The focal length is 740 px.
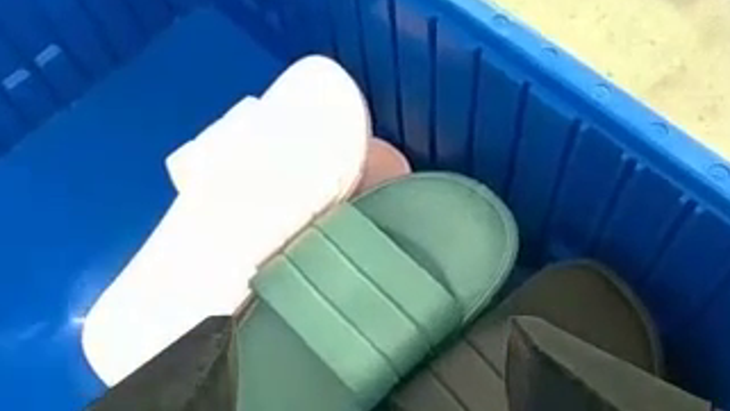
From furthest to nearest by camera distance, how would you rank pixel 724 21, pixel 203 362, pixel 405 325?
pixel 724 21
pixel 405 325
pixel 203 362

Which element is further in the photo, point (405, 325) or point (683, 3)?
point (683, 3)

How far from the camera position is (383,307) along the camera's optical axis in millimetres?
387

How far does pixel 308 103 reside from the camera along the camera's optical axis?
1.509ft

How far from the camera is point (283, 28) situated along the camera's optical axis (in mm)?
577

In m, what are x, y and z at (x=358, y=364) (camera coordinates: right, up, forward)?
(-0.004, -0.081, 0.375)

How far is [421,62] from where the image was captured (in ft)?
1.444

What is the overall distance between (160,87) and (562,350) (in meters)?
0.588

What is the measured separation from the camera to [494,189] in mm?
465

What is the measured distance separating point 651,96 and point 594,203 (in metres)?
1.310

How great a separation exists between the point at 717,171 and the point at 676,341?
0.364ft

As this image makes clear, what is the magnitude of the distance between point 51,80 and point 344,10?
0.283 m

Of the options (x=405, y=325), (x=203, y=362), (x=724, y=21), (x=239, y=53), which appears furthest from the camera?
(x=724, y=21)

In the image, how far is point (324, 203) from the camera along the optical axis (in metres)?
0.441

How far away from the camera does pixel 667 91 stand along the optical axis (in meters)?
1.588

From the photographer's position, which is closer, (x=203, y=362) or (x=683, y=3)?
(x=203, y=362)

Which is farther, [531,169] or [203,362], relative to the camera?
[531,169]

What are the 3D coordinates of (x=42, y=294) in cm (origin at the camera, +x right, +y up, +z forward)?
(-25.0, -6.8, 55.5)

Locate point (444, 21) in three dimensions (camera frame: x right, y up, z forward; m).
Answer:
(0.041, 0.096, 0.394)

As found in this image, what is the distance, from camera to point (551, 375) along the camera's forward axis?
0.092 metres

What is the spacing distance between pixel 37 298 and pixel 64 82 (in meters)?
0.186

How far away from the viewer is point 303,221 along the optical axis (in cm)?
43.9

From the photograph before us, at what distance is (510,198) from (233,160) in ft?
0.560
